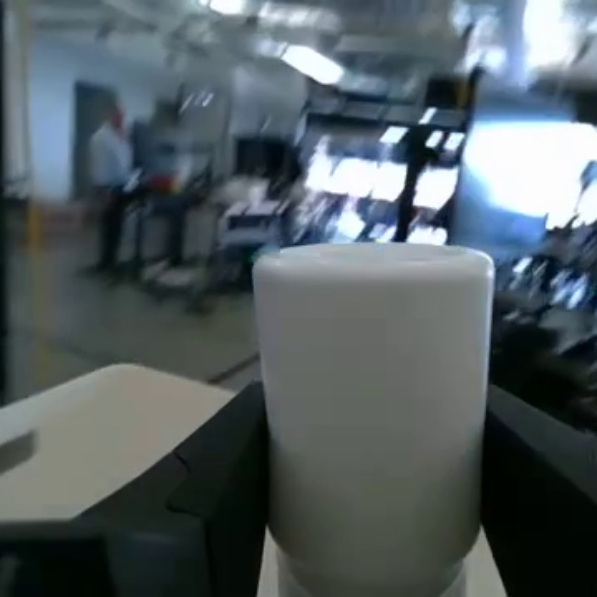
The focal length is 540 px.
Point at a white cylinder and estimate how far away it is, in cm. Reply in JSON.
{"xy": [372, 400], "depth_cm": 7.9}
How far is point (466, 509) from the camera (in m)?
0.09
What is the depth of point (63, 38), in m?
3.78
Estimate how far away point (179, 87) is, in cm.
413.6
